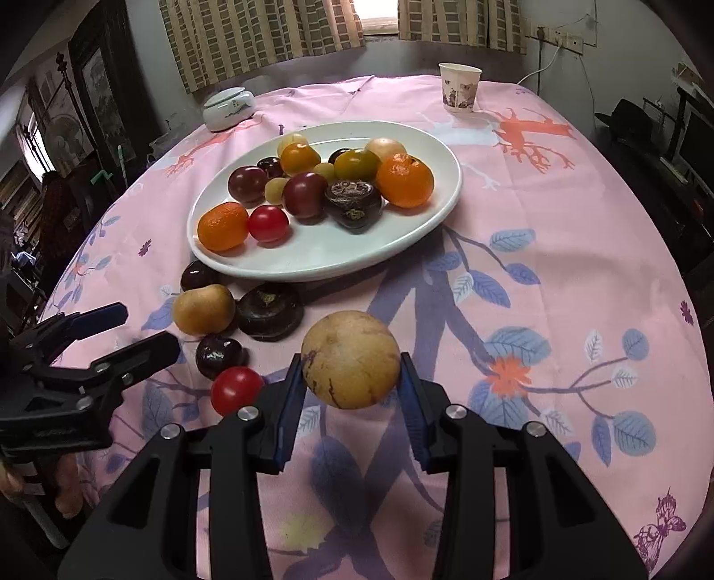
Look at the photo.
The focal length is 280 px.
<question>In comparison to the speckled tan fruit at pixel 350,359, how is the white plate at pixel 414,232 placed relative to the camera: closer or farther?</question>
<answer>farther</answer>
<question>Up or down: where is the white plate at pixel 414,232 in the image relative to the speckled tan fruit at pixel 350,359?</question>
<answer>up</answer>
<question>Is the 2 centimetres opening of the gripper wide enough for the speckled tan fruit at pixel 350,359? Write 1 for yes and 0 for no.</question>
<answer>0</answer>
